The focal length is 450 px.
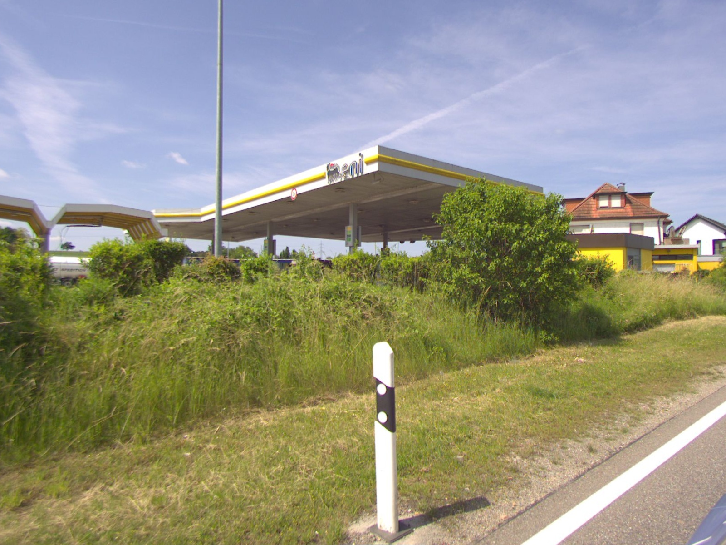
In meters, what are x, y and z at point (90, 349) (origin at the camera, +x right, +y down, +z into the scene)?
(-2.97, 0.81, 5.07)

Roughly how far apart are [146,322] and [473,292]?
5.84 meters

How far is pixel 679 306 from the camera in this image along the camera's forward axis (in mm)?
13810

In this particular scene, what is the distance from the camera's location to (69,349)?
5.18m

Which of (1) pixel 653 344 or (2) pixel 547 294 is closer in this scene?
(1) pixel 653 344

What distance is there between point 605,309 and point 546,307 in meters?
2.21

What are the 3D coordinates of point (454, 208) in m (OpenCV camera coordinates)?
(1.99, -1.33, 9.70)

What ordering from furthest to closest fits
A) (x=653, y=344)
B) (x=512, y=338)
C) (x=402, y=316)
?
(x=653, y=344) > (x=512, y=338) > (x=402, y=316)

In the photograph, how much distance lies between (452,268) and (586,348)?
3.01 metres

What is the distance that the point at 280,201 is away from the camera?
25.6 meters

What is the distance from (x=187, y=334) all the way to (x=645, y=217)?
44439 millimetres

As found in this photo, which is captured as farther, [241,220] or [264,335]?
[241,220]

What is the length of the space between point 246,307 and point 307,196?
722 inches

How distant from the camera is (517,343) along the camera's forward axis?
838cm

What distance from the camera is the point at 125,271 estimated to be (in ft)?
22.8

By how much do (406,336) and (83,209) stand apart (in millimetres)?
20414

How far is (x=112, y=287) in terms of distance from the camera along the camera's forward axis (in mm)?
6114

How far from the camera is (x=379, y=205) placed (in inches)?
1046

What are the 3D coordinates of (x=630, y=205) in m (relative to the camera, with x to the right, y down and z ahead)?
(24.74, -5.97, 40.67)

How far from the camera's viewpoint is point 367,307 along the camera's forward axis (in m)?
7.38

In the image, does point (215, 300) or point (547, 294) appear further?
point (547, 294)

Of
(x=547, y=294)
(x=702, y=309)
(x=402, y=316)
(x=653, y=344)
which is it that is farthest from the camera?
(x=702, y=309)

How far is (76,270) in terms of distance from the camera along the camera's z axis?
19.6 ft
